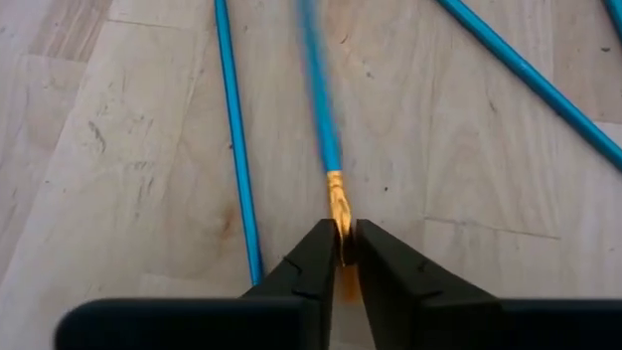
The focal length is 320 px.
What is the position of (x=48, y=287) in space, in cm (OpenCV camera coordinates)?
(-8.7, 3.8, 10.6)

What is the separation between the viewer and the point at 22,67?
0.417ft

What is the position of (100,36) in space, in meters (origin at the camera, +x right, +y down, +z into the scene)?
(-0.086, -0.056, 0.130)

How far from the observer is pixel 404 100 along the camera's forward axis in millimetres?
122

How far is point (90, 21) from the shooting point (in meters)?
0.132

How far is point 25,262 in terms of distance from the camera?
0.354ft

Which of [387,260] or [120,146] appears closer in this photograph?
[387,260]

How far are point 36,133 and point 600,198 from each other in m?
0.207

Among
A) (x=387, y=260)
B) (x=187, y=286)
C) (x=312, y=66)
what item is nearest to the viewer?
(x=387, y=260)

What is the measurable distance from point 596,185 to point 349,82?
0.317ft

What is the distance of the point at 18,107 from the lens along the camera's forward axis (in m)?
0.123

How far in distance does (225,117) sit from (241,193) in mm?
31

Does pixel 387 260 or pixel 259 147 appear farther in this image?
pixel 259 147

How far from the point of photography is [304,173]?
0.115 meters

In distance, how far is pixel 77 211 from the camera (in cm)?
11.2

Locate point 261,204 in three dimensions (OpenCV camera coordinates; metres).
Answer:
(-0.017, 0.010, 0.112)

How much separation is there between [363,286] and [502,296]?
4.9 centimetres

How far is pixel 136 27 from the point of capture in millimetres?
131

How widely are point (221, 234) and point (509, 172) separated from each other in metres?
0.105

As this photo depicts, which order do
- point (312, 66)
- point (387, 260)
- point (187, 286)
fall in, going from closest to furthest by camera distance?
point (387, 260), point (187, 286), point (312, 66)

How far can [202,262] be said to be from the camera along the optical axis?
0.354 feet
